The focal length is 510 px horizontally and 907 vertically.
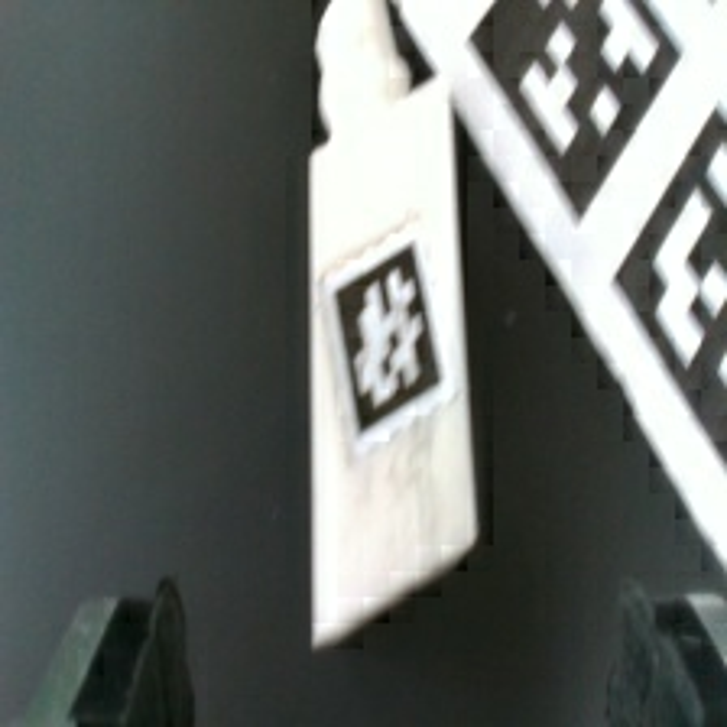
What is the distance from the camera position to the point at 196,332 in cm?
15.4

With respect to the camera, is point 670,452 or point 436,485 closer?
point 436,485

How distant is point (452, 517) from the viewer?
0.352ft

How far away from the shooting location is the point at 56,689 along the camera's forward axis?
65 millimetres

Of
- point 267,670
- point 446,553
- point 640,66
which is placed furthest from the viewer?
point 640,66

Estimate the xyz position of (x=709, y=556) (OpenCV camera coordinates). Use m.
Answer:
(0.091, 0.030, 0.137)

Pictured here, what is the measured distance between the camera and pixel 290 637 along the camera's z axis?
13.9 centimetres

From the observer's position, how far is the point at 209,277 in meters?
0.157

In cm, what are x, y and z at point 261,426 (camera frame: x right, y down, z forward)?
(-3.1, 1.1, 14.9)

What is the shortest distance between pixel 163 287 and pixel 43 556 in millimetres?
54

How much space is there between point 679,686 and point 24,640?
0.157 meters

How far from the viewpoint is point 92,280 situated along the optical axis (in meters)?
0.158

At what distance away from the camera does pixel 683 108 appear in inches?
6.18

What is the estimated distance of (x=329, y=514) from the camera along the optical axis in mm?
110

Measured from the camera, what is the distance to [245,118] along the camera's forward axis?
0.165 metres

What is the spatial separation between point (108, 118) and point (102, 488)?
0.223 feet

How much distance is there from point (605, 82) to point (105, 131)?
159 mm

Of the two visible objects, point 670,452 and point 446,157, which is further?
point 670,452

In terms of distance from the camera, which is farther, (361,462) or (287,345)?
(287,345)

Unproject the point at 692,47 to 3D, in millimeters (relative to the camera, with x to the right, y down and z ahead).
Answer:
(101, -55, 160)

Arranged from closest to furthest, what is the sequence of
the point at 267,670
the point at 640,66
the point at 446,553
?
the point at 446,553 → the point at 267,670 → the point at 640,66

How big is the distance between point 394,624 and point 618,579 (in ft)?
0.197
